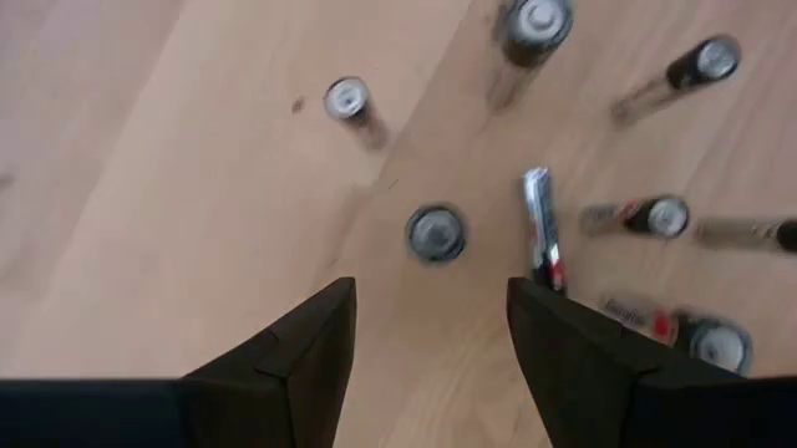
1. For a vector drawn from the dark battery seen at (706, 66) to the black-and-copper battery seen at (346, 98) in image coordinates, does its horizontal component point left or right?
left
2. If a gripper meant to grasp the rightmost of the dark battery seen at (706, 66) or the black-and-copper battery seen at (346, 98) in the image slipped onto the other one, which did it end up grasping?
the black-and-copper battery
